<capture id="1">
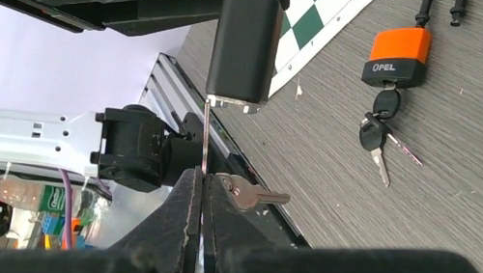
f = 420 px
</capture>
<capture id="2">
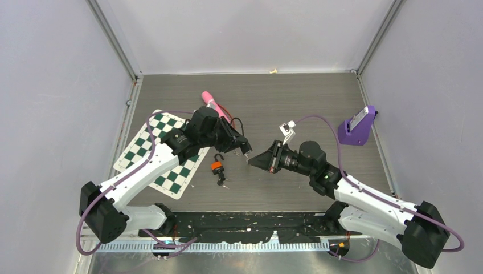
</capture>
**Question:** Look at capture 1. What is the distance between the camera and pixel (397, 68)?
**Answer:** 31.7 centimeters

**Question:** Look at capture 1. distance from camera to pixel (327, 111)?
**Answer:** 39.7 centimeters

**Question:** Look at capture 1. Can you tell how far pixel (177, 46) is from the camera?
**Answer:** 75.6 centimeters

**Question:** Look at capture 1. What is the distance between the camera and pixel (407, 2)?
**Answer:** 35.0 centimeters

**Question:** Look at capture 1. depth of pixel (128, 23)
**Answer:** 16.9 centimeters

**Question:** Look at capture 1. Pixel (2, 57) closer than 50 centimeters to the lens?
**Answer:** no

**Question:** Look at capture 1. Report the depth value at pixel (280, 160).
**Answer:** 43.7 centimeters

